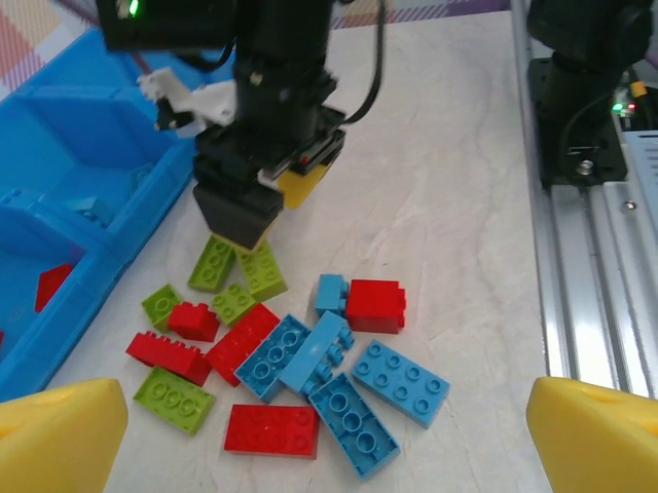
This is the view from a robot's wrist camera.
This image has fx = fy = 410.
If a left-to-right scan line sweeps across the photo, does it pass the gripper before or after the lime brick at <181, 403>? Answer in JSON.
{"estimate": "after"}
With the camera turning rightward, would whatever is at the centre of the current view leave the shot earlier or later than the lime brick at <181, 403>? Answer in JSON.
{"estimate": "later"}
